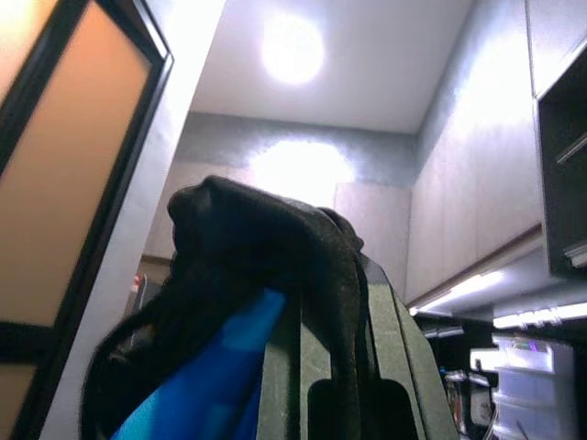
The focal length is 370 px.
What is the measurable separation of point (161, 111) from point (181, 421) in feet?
4.64

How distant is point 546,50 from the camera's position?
0.92m

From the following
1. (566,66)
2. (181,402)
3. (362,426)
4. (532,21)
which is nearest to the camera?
(362,426)

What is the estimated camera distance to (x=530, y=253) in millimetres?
872

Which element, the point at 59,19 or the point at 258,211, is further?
the point at 59,19

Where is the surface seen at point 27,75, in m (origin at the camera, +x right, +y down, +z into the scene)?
(-0.603, -0.315, 0.828)

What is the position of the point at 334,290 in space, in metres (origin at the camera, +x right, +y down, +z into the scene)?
(0.008, 0.016, 0.078)

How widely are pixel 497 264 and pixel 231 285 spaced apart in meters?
1.12

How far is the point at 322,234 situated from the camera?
8.8 cm

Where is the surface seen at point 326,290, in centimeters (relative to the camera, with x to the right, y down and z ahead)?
(0.7, 1.6, 7.9)

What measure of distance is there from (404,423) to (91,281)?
1.12 m

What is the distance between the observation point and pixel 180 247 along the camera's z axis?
116mm

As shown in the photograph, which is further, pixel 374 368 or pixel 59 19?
pixel 59 19

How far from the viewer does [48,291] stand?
0.90m

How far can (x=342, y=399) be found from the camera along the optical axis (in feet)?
0.21

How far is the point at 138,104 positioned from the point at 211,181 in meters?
1.23

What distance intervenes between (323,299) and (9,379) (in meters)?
1.05

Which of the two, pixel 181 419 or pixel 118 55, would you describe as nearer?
pixel 181 419

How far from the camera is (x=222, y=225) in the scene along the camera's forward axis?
10.5 cm

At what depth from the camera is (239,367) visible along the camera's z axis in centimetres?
8.9

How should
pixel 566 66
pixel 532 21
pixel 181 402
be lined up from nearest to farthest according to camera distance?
1. pixel 181 402
2. pixel 566 66
3. pixel 532 21

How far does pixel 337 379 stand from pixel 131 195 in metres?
1.26

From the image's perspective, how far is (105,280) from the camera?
3.595 ft
